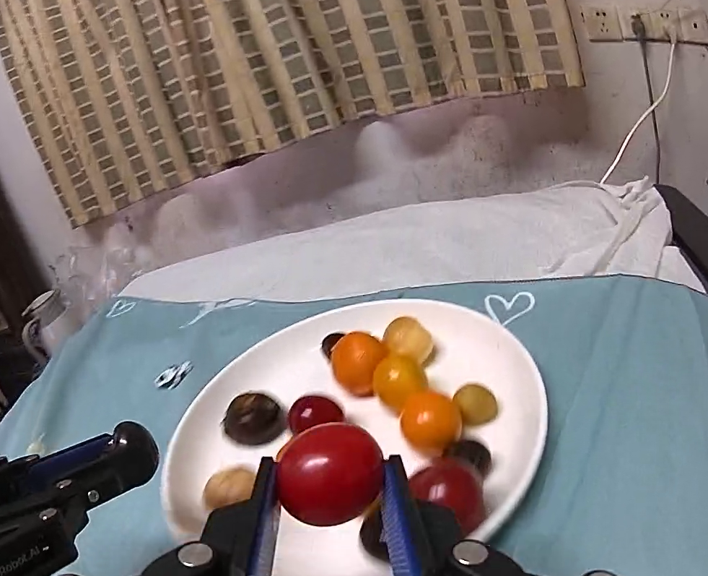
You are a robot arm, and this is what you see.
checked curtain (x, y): (x=268, y=24)
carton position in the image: No carton in this image
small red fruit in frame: Yes
